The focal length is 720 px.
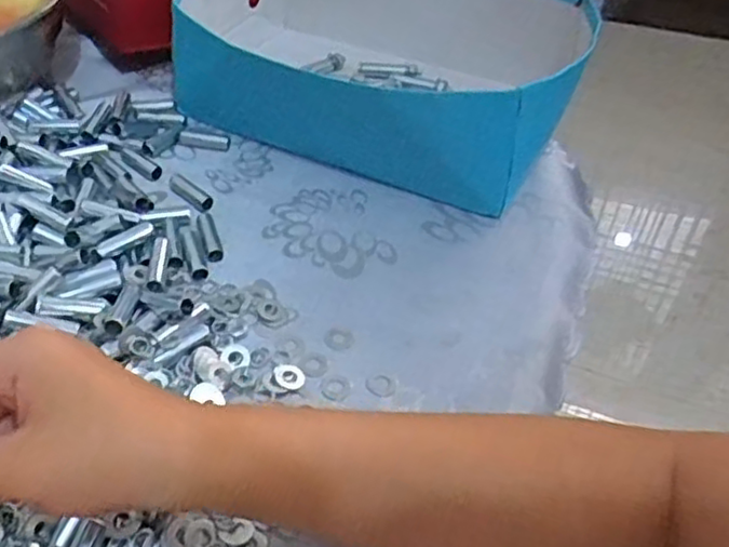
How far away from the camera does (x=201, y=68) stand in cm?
53.9

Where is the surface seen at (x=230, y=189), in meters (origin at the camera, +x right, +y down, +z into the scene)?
(-0.099, -0.062, 0.521)

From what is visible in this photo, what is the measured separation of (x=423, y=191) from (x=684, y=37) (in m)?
2.38

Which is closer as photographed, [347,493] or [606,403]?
[347,493]

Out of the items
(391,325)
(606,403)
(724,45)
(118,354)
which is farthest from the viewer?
(724,45)

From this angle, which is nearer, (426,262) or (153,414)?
(153,414)

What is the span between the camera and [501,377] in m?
0.42

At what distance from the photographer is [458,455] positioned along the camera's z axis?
0.31 metres

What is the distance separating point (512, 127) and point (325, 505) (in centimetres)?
28.6

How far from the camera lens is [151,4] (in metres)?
0.60

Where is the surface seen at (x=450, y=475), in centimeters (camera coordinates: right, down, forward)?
(3.3, 8.1, 30.4)

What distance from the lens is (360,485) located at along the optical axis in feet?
0.97

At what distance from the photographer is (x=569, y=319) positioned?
0.46 metres

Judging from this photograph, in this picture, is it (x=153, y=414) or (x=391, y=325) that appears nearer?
(x=153, y=414)

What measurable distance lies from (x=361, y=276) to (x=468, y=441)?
168 millimetres

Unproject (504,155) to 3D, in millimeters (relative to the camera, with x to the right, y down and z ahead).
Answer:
(92, -80, 497)

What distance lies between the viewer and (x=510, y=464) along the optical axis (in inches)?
12.24

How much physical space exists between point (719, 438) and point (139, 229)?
0.34 m

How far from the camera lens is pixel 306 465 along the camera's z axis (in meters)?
0.28

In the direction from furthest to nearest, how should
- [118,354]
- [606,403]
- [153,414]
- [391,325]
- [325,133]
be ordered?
1. [606,403]
2. [325,133]
3. [391,325]
4. [118,354]
5. [153,414]

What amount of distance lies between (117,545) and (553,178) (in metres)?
0.40

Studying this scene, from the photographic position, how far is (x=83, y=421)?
252mm

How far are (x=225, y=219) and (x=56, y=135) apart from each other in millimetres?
165
